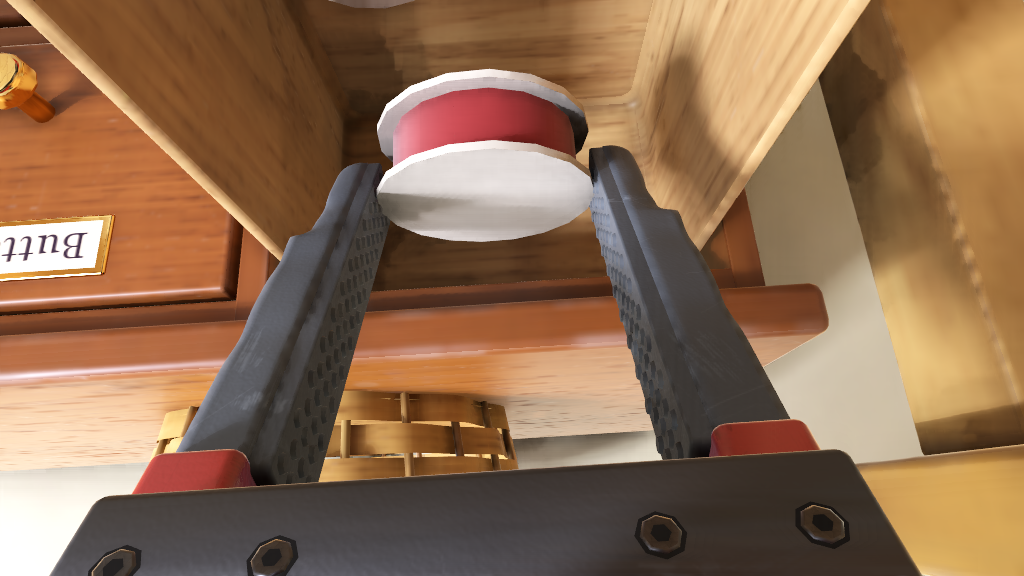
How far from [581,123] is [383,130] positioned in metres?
0.051

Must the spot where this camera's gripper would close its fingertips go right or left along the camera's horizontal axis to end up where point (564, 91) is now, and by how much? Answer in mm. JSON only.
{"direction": "right", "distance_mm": 19}

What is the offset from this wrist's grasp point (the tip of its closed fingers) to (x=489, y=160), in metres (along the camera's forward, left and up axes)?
(-0.031, -0.002, 0.000)

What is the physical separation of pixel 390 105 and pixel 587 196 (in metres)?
0.054

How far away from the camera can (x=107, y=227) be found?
0.200 m

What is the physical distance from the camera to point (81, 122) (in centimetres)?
21.5

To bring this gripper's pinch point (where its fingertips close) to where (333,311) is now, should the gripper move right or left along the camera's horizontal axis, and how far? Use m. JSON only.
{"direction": "left", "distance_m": 0.026}

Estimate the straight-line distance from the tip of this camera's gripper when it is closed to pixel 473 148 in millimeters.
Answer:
36

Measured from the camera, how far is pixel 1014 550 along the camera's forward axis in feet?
0.551

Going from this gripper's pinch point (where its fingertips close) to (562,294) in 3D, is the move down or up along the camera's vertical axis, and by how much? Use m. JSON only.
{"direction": "down", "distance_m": 0.031}

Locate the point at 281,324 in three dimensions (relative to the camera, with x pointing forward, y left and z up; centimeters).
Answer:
(10.4, 4.0, -0.6)

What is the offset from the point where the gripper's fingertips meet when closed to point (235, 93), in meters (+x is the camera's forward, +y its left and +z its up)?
(0.001, 0.070, 0.025)

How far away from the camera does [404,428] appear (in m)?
0.213

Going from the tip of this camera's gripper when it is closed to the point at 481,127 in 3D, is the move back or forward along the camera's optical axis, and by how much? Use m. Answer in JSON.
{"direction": "back", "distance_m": 0.030}

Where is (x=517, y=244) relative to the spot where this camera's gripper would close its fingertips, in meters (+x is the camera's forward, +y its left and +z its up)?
(0.091, -0.009, -0.010)

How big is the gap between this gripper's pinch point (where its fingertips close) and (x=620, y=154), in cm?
3.7

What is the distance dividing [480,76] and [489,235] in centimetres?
5.4

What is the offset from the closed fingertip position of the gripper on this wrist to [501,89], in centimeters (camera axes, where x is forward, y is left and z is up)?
(-2.6, -0.4, 1.7)

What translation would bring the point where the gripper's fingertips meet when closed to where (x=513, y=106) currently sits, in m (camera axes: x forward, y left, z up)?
(-0.027, -0.007, 0.013)

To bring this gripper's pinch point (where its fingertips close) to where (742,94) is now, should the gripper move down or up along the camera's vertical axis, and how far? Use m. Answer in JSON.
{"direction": "up", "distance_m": 0.022}
